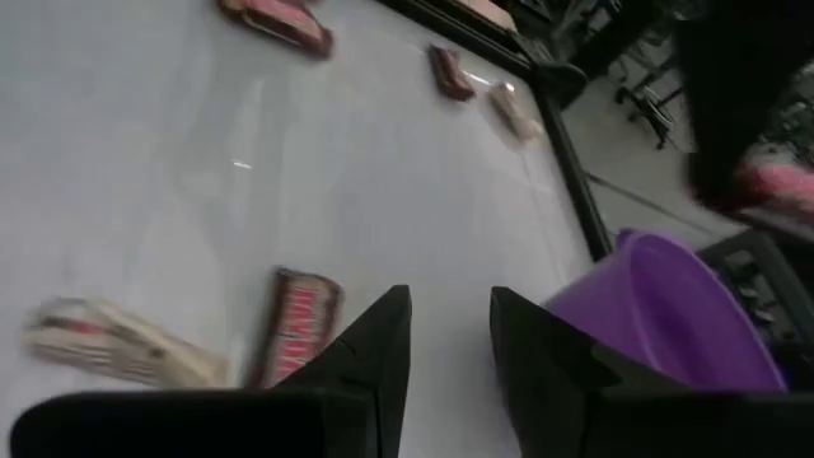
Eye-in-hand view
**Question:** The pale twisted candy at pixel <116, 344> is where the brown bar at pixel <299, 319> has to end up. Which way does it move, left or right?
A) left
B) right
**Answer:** A

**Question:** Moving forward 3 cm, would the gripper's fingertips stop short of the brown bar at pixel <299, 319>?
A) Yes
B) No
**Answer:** A

